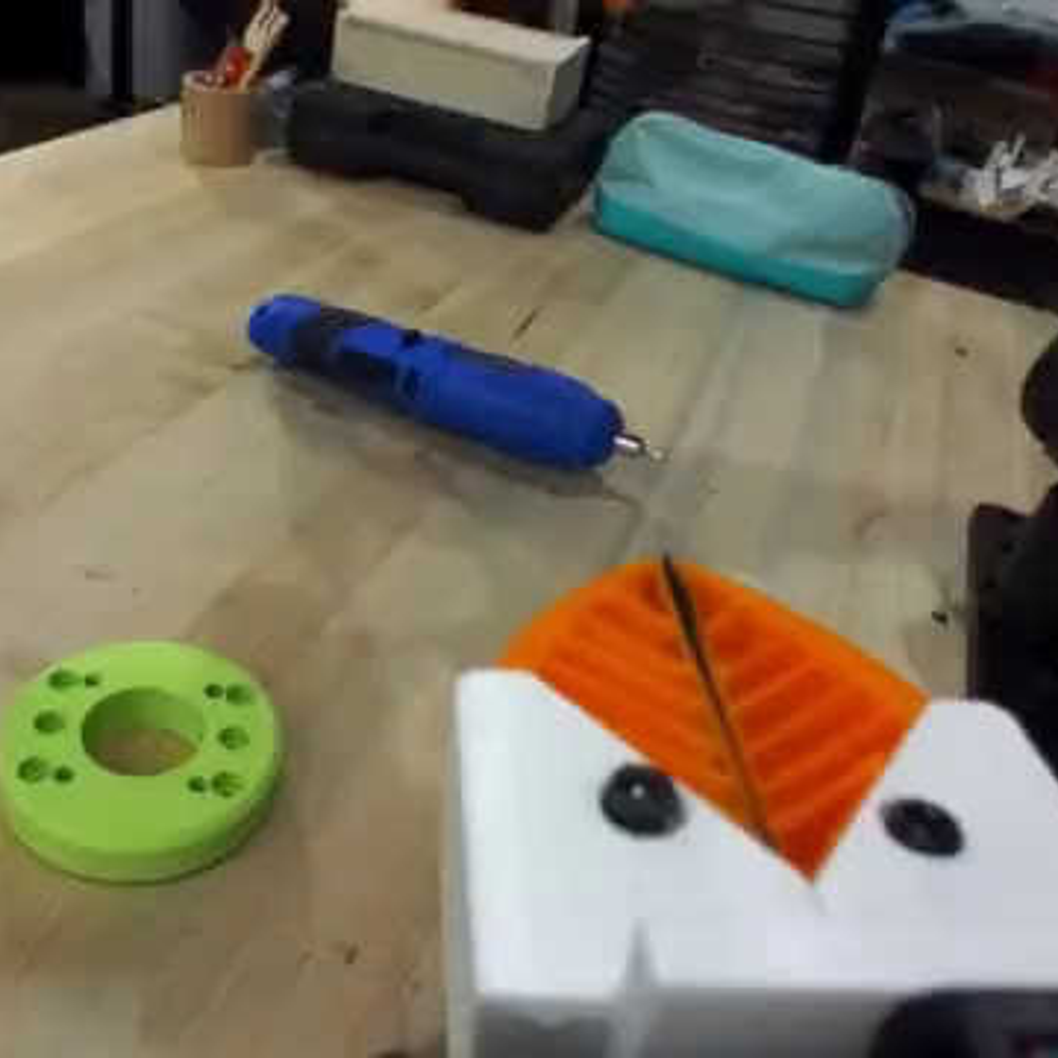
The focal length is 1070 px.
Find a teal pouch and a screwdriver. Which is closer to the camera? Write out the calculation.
Teal pouch: pixel (750, 204), depth ≈ 81.6 cm
Screwdriver: pixel (430, 374), depth ≈ 54.1 cm
Comparison: 54.1 < 81.6
Closer to the camera: screwdriver
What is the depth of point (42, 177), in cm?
79.0
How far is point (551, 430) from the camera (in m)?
0.525
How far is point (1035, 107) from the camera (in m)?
1.498
